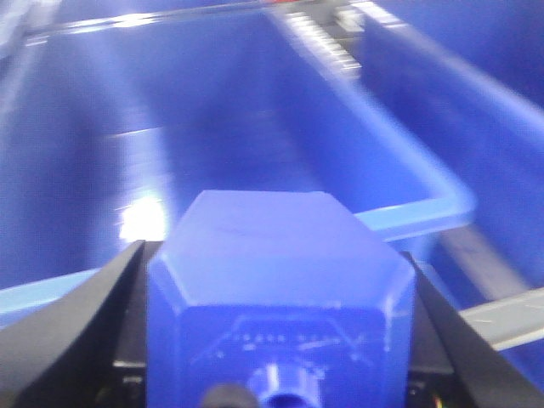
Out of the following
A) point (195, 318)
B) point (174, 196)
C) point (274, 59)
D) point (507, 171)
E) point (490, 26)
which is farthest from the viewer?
point (490, 26)

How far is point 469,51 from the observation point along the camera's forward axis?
742 mm

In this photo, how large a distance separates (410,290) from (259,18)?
608mm

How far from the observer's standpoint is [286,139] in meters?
0.63

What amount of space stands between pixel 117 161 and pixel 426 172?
44.6cm

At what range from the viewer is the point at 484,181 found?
1.449 ft

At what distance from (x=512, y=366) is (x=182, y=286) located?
0.185 ft

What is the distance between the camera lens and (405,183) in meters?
0.34

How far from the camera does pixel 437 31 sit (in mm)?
714

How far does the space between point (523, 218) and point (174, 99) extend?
0.49m

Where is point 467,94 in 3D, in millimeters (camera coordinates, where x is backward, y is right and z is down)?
(-430, 210, -93)

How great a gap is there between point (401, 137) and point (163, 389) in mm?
321

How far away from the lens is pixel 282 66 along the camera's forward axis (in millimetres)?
608

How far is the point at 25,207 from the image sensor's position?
38.8 centimetres

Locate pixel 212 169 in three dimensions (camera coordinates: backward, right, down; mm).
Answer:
(-589, -69, -23)

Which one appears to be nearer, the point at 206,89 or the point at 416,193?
the point at 416,193

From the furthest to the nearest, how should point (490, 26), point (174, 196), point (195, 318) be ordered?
point (490, 26) → point (174, 196) → point (195, 318)

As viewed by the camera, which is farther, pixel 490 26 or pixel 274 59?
pixel 490 26

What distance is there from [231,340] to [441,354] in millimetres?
38

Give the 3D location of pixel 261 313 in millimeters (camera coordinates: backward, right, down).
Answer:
(-66, 0, 20)

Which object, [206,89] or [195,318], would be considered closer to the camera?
[195,318]

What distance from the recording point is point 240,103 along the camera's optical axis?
2.224 feet

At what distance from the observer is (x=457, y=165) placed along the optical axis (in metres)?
0.47
